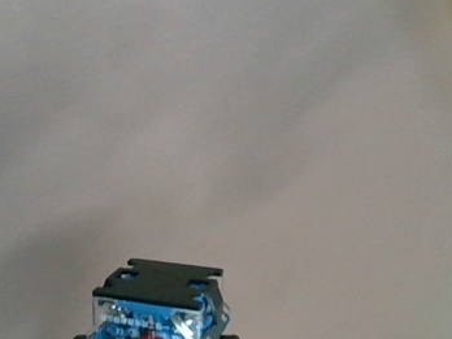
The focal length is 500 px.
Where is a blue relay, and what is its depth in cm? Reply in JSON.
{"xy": [161, 312], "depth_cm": 13.2}
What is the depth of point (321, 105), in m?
0.268
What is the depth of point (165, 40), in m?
0.233
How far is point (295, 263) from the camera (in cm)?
30.9
